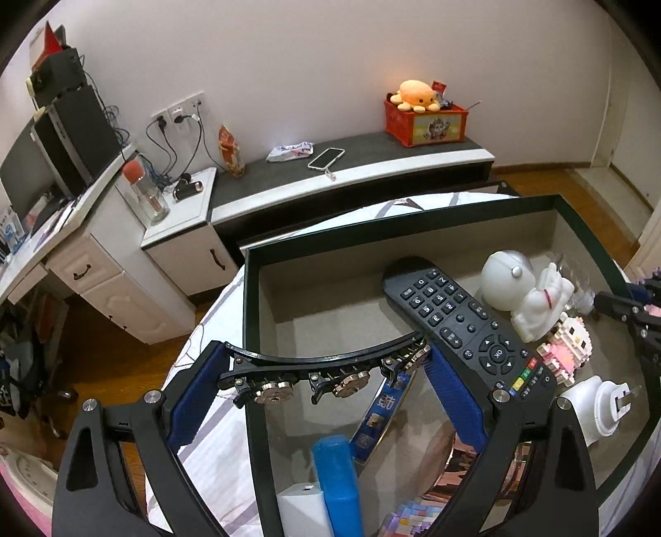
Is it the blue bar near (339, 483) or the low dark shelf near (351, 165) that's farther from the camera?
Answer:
low dark shelf
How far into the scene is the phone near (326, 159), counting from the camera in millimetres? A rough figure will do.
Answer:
905
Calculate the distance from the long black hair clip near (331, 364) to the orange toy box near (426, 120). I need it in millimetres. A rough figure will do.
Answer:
1046
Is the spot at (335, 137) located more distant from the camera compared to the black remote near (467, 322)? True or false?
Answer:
true
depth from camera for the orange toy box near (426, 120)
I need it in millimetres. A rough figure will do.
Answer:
823
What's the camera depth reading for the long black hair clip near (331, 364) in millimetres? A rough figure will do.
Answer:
99
